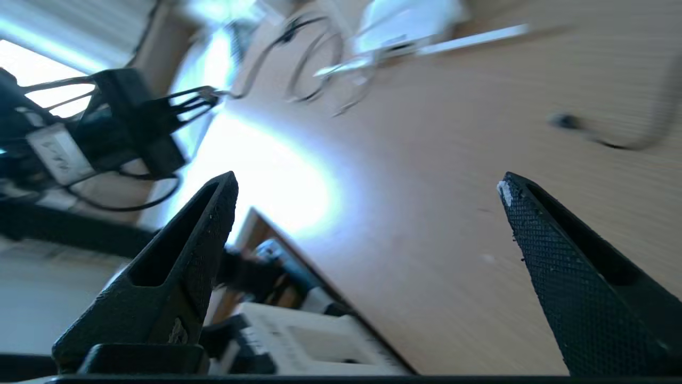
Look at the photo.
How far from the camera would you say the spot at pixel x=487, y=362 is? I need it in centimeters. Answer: around 39.3 cm
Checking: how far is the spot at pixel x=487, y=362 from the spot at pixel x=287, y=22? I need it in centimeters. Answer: around 101.3 cm
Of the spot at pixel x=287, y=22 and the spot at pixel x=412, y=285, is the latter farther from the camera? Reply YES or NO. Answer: NO
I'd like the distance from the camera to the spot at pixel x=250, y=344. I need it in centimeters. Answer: around 33.8 cm
